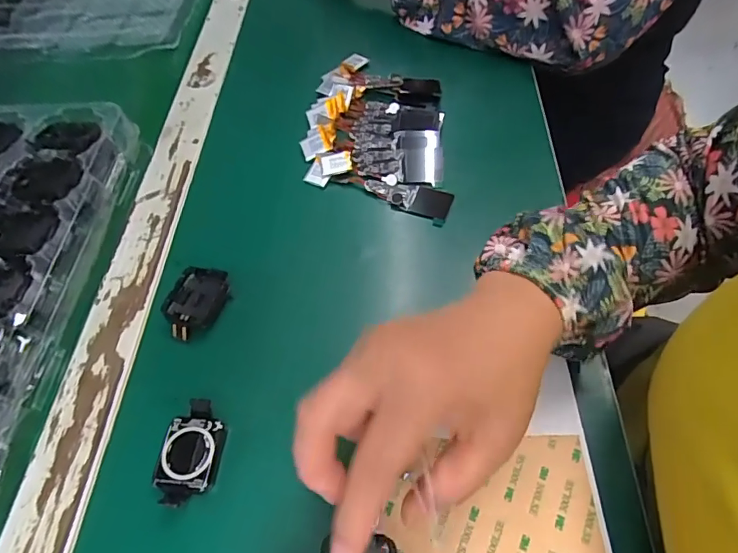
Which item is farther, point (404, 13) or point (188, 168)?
point (404, 13)

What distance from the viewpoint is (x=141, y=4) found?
21.62 inches

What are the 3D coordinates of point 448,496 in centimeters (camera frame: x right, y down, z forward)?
(3.4, 9.3, 19.2)

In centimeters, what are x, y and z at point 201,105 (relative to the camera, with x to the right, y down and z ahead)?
(-15.5, -16.0, 44.1)

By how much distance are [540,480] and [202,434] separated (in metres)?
0.192

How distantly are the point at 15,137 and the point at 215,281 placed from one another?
21.4 cm

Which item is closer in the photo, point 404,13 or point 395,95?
point 395,95

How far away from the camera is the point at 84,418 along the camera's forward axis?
0.288 meters

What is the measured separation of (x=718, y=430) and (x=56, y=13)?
2.272ft

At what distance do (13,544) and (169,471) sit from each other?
0.087 metres

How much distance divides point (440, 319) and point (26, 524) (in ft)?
0.817

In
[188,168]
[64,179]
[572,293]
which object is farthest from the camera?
[188,168]

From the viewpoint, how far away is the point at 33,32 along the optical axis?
0.505 metres

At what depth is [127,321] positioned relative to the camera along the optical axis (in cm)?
32.2

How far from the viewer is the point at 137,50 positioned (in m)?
0.498

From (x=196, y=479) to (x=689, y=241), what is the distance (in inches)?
12.27

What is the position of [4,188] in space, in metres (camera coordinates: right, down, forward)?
(-0.266, -0.064, 0.352)

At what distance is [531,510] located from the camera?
0.243 meters

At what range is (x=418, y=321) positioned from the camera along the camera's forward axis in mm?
230

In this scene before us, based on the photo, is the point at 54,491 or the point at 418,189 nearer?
the point at 54,491

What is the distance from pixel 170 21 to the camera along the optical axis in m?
0.514

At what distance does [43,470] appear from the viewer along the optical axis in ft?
0.896

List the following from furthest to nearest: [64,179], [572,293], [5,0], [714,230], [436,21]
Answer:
[5,0]
[436,21]
[64,179]
[714,230]
[572,293]
